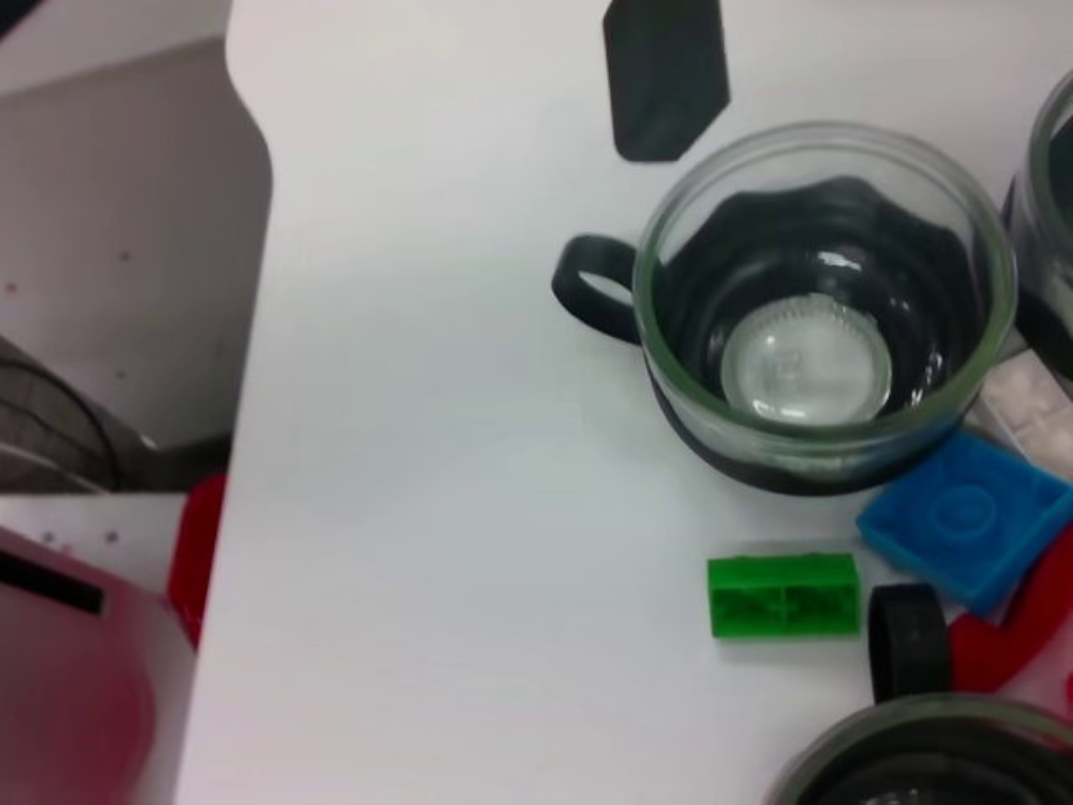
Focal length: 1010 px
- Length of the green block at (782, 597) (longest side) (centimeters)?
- ~3.2 cm.
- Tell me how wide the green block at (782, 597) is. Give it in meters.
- ~0.018 m.
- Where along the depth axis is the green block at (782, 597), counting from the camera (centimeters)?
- ~22.3 cm.
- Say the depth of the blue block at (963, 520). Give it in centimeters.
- ~22.3 cm.
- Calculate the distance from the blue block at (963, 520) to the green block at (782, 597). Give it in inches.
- ~1.7 in.
